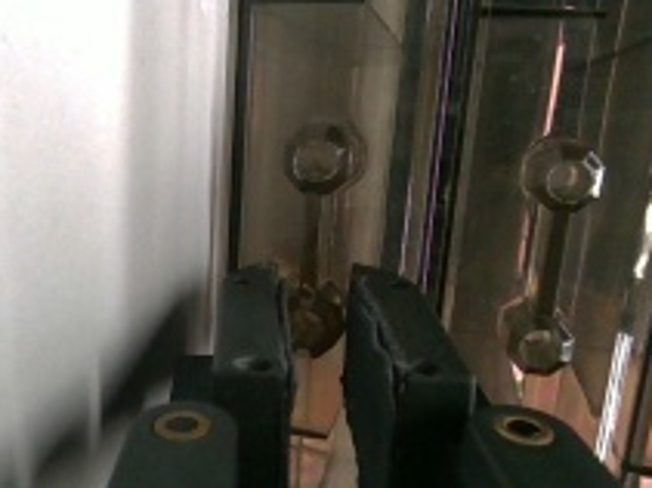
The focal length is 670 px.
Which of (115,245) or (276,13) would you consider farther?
(276,13)

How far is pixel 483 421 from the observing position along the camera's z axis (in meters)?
0.07

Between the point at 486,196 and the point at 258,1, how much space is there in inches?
1.90

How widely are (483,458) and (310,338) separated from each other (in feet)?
0.12

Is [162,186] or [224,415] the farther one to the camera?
[162,186]

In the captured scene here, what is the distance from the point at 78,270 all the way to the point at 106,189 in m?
0.01

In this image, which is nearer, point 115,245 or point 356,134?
point 115,245

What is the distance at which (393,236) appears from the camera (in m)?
0.11

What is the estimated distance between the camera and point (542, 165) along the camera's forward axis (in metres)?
0.10

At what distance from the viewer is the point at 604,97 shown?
0.11m

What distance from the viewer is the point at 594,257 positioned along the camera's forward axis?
110mm

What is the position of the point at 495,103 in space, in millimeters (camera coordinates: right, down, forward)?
(26, -22, 108)

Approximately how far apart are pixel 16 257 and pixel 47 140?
0.039 feet

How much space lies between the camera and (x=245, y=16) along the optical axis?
11.1 centimetres

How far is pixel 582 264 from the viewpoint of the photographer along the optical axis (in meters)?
0.11

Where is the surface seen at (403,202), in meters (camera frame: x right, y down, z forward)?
(0.012, -0.007, 0.112)

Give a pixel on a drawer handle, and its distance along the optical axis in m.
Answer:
(319, 227), 0.103 m

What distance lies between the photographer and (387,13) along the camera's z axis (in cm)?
10.8
